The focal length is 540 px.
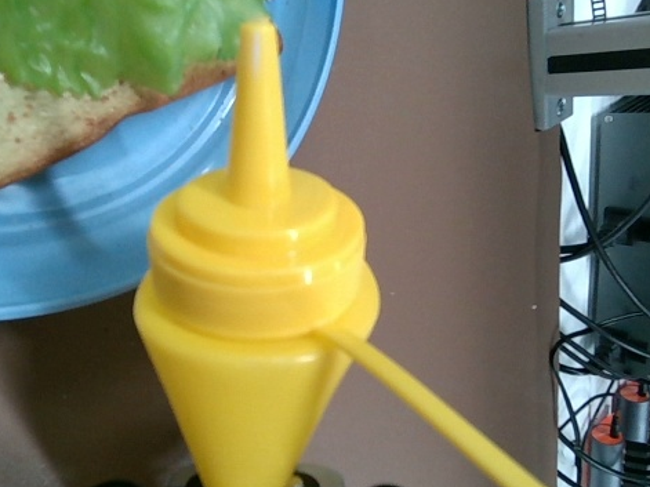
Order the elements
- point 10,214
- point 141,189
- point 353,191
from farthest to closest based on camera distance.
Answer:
1. point 353,191
2. point 141,189
3. point 10,214

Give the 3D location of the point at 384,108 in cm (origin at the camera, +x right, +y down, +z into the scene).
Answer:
(2.6, -6.1, 24.1)

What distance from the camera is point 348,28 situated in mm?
218

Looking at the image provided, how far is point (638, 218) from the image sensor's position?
1.408 ft

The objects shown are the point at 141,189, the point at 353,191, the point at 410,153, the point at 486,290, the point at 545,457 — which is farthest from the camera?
the point at 545,457

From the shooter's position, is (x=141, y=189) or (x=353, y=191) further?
(x=353, y=191)

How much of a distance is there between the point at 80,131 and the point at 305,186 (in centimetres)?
6.6

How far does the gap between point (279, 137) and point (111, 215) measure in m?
0.078

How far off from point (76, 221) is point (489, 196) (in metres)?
0.241

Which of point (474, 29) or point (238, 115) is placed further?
point (474, 29)

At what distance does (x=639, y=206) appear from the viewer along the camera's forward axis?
0.425 m

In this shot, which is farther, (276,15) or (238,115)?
(276,15)

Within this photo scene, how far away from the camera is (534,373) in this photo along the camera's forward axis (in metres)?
0.414

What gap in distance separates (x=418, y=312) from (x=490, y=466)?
20.9 centimetres

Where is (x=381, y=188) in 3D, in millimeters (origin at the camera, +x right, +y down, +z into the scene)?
(26, -26, 250)

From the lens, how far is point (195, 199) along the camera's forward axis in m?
0.095

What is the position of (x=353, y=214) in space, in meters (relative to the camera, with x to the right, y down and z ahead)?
(0.005, -0.006, 0.102)

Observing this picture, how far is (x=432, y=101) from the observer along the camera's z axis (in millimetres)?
266

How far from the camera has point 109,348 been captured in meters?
0.168

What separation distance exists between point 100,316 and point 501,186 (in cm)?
24.8

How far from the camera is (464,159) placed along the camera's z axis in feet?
0.963

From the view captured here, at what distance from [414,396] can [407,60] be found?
0.641 ft

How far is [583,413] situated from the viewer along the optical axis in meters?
0.523
